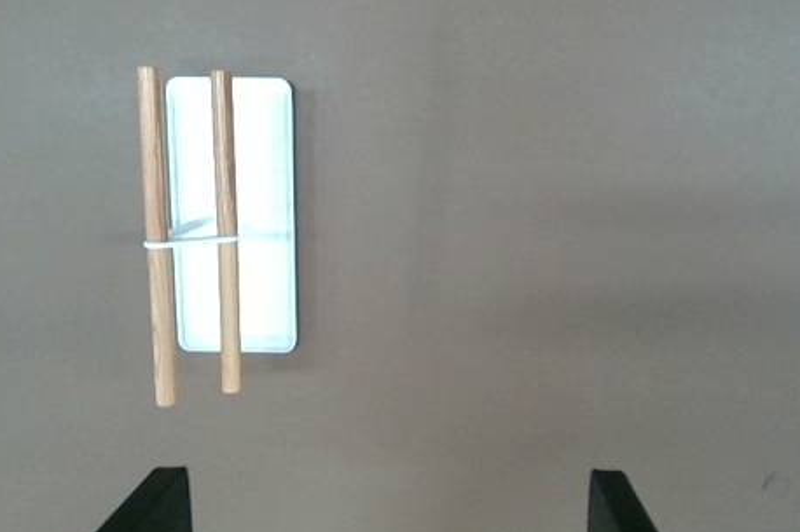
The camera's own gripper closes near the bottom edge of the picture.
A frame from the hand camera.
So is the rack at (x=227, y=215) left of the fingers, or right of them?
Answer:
left
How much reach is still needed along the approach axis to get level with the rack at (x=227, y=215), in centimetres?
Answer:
33.6
